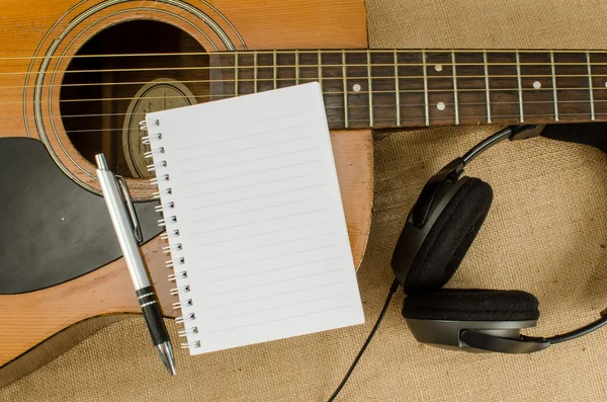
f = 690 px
(1) How big is the pen clip along its longest side in cm?
Solution: 4.3cm.
(2) How far is the guitar neck from where the picture was taken in cm?
Solution: 43.7cm.
(3) How far does the headphone ear cup at [471, 306] extend at its longest in cm?
Solution: 8.4cm.
(4) How much does the silver pen measure along its longest side in cm?
Solution: 13.9cm.
(5) What's the minimum gripper opening that fits around the silver pen in cm?
Solution: 0.9cm.
(6) For my lab report, what is the width of the spiral notebook in cm?
Solution: 10.9cm.
(7) Give your best guess for how wide the pen clip is. In cm, please.
Solution: 0.4cm.
